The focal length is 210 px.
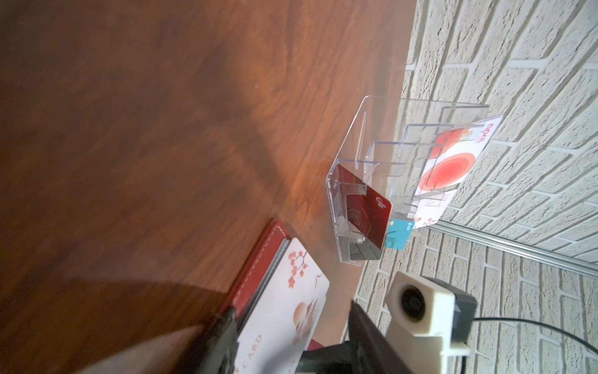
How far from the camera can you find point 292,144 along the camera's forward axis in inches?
4.31

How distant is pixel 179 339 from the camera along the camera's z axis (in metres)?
0.07

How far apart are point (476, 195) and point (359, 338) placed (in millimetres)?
797

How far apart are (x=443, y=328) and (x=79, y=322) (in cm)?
16.8

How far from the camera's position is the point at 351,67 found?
0.16m

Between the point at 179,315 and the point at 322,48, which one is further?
the point at 322,48

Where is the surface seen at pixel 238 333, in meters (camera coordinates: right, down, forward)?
(-0.024, 0.057, 0.092)

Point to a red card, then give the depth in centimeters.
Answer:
(365, 214), 18.8 centimeters

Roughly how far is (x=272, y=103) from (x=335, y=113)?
7.9cm

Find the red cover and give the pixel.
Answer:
(258, 258)

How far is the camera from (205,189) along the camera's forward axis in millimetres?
69

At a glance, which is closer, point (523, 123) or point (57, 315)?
point (57, 315)

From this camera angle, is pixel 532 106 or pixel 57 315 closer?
pixel 57 315

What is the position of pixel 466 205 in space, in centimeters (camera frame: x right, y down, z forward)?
(58.6, 3.4, 70.5)

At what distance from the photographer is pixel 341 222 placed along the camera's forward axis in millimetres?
228

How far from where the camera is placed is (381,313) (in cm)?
76.3

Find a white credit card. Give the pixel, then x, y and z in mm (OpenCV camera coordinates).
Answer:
(291, 291), at (-1, 53, 122)

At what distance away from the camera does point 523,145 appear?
466 mm

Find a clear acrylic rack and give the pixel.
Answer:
(372, 151)

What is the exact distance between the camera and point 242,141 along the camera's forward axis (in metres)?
0.08
